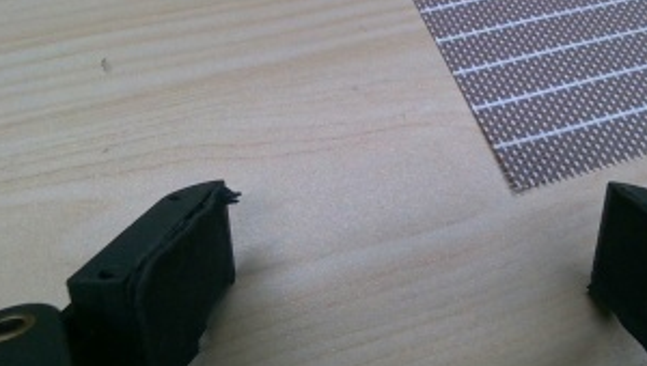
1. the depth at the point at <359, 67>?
13.0 centimeters from the camera.
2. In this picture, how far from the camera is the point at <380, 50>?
Maybe 13.2 centimeters.
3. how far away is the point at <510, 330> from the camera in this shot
Its depth is about 9.2 centimeters.
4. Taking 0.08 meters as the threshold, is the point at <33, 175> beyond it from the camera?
yep
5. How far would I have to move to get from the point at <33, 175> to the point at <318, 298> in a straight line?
Somewhere around 7.8 centimeters.
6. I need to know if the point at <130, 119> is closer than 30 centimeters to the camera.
yep
